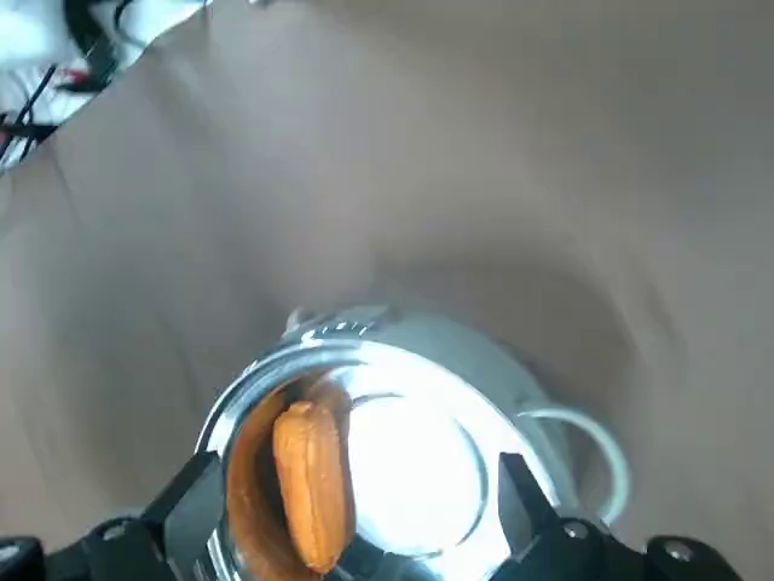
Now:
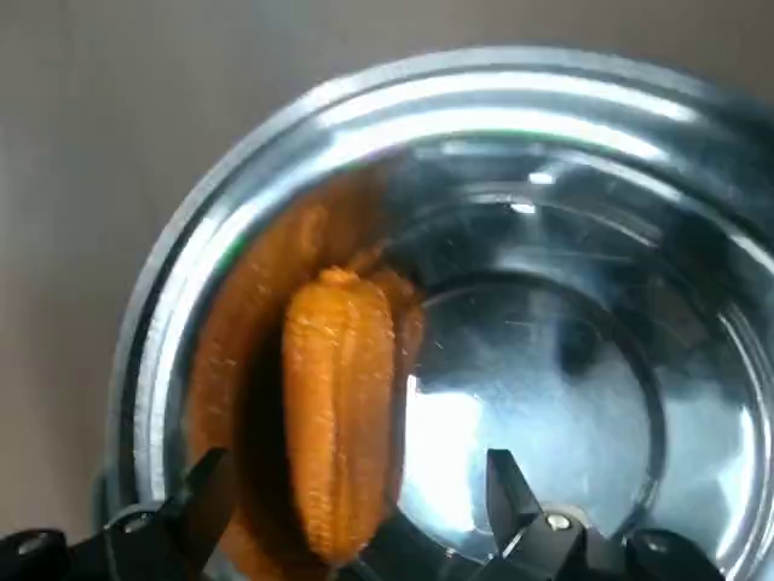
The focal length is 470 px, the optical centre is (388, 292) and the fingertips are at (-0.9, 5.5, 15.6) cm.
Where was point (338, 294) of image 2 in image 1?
[300, 421]
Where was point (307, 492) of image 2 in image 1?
[300, 532]
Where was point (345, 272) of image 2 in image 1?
[304, 404]
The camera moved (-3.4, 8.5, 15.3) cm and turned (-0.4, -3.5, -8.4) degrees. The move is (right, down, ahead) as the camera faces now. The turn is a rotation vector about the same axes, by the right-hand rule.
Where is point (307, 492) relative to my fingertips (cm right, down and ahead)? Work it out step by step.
In image 1: (300, 532)
Lens distortion: small, but the shift is too small to rely on once the turn is undone
Depth: about 19.5 cm
Right of the camera = (x - centre x) * depth / focal length = (307 - 388) * 19.5 / 470 = -3.4 cm
Down from the camera = (y - centre y) * depth / focal length = (492 - 292) * 19.5 / 470 = 8.3 cm
From the fingertips = (right, down, depth) - fingertips = (-3.4, 8.3, 19.5) - (-0.9, 5.5, 15.6) = (-2.5, 2.8, 3.9) cm
Would the fingertips close on that exact spot? no
